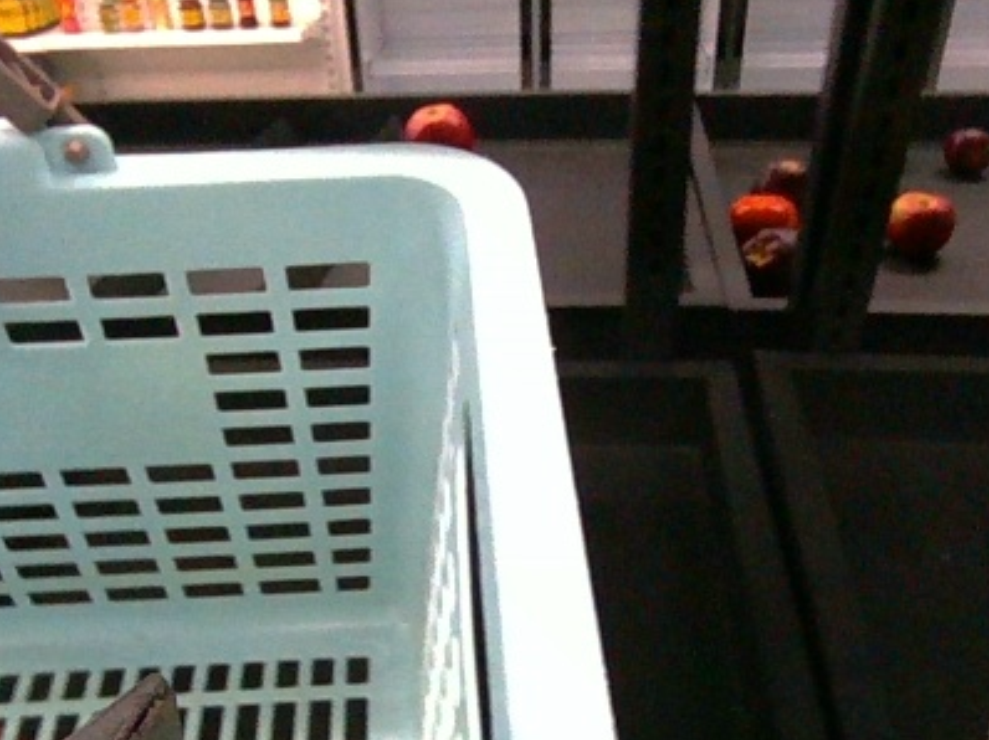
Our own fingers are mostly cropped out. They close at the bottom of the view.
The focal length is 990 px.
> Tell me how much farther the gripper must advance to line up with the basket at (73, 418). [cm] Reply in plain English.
The along-axis distance from the fingertips to the basket at (73, 418) works out to 20.1 cm.
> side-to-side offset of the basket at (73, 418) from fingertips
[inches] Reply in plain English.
The horizontal offset in the image from the tool tip to the basket at (73, 418) is 5.6 in to the left.
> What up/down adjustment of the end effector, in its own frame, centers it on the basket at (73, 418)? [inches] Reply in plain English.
In the tool frame, the vertical correction needed to align with the basket at (73, 418) is 2.4 in down.
